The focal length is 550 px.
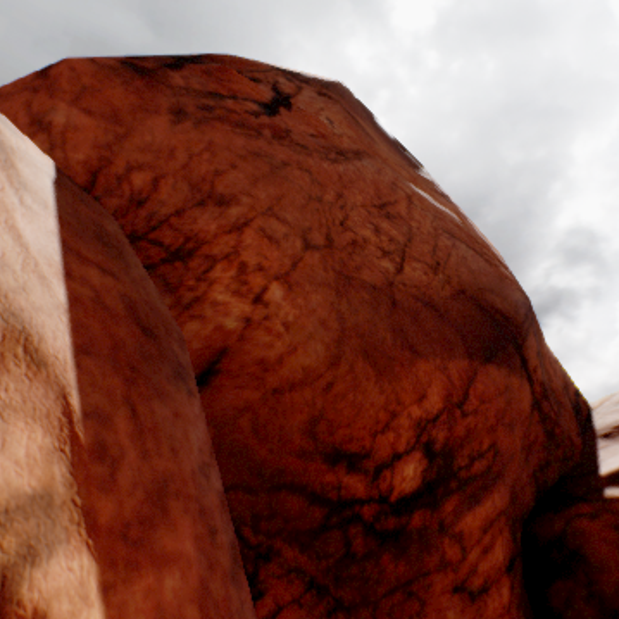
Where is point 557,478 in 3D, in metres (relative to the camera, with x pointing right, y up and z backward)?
(4.56, -3.04, -9.94)

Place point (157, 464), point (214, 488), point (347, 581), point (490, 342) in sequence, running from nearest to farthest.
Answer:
point (157, 464), point (214, 488), point (347, 581), point (490, 342)

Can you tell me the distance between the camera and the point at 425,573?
7539 millimetres

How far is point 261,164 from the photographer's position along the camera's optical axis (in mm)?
8053

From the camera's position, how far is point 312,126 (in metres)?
10.0

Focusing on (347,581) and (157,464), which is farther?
(347,581)

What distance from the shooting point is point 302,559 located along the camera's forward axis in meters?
7.25

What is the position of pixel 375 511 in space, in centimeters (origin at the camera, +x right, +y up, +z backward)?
(89, -256, -734)

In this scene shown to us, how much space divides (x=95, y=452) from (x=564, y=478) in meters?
9.35

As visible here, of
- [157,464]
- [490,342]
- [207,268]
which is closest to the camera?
[157,464]

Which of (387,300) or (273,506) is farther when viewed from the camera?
(387,300)

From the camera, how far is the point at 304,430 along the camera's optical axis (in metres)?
7.06

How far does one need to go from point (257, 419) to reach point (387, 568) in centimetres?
264

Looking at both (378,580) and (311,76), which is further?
(311,76)

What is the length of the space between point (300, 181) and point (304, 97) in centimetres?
356

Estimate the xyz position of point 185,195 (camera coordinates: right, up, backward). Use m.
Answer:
(-1.56, 1.50, -7.20)

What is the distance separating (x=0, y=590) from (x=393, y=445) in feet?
19.0

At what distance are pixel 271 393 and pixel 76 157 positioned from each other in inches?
153

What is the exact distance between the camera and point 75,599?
2.24 metres

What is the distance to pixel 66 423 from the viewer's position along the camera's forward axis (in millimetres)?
2653

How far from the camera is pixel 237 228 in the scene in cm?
715

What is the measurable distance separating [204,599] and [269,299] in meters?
4.07

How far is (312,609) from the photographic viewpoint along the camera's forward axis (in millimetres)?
7241
